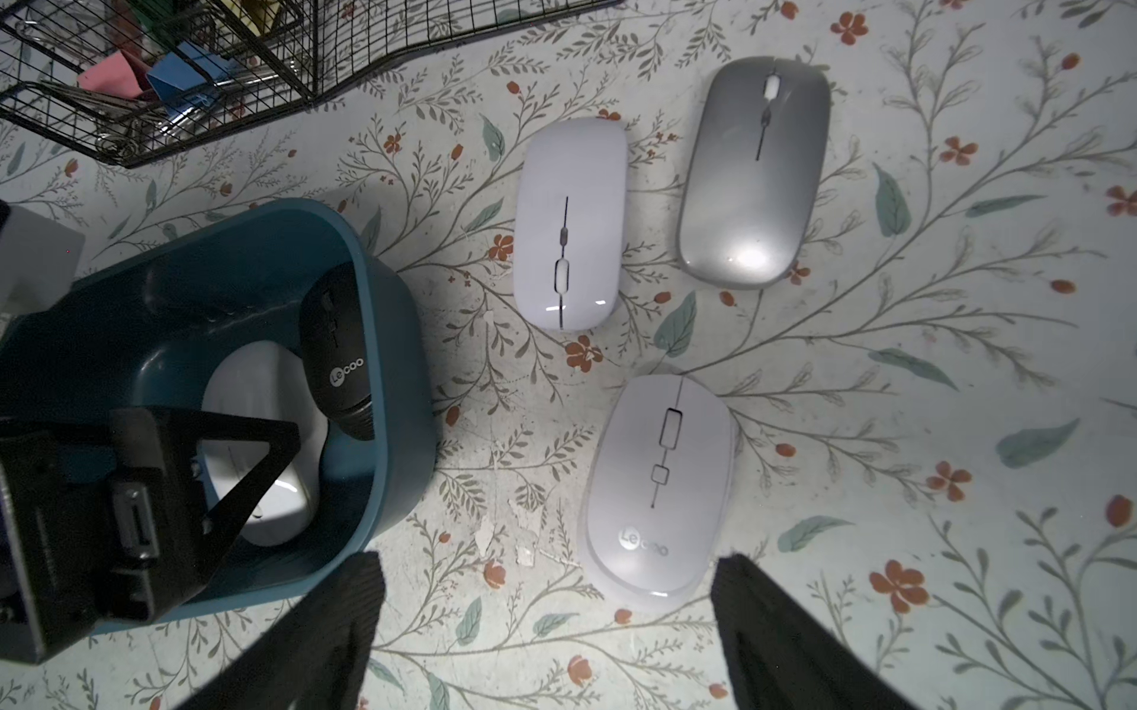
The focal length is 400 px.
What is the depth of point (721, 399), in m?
0.184
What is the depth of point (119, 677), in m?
0.251
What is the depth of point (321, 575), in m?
0.153
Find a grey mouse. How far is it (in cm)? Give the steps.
Pixel: (764, 126)
Edge pixels: (731, 286), (777, 59)
Span in the image = sqrt((777 - 731)^2 + (286 - 59)^2) = 232 px
Real span: about 10.7 cm
Distance from the camera = focal length * real span / span in the image = 400 * 10.7 / 232 = 18.4 cm
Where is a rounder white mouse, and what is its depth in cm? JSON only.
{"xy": [258, 386], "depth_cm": 22.8}
